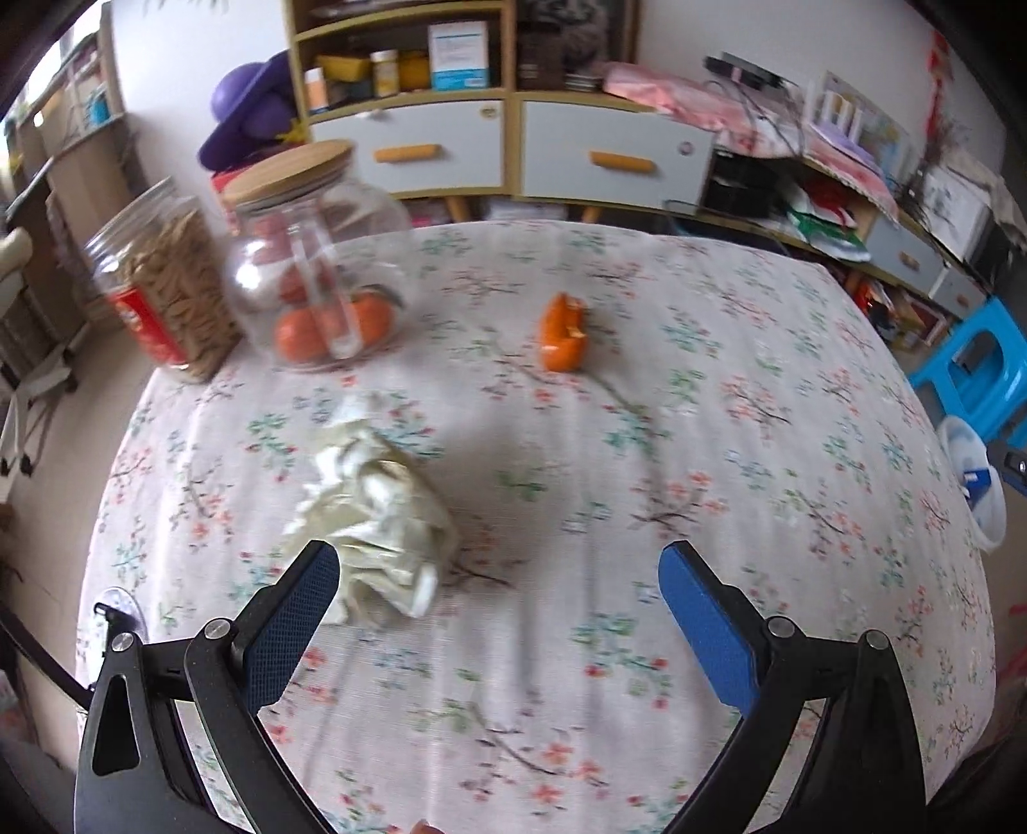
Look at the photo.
The real width of the orange peel at (x=563, y=334) is roughly 2.8 centimeters.
Along the camera's viewing axis, the orange peel at (x=563, y=334) is 22.5 centimeters out.
Of the two, the crumpled paper wad at (x=376, y=514) and the table at (x=707, y=398), the one nearest the camera is the crumpled paper wad.
